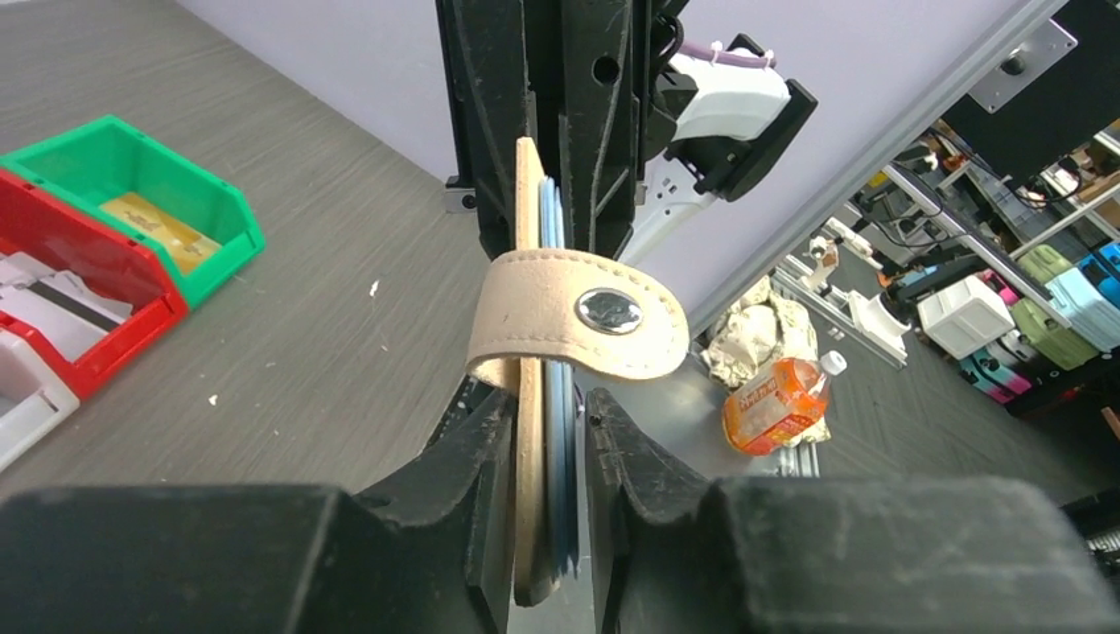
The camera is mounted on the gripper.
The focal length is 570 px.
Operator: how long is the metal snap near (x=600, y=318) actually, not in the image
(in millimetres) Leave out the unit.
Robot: 15
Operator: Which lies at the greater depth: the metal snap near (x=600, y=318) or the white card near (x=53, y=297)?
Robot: white card
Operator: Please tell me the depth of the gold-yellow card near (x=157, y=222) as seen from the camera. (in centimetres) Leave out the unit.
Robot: 60.0
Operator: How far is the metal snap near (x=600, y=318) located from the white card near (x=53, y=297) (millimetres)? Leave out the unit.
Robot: 581
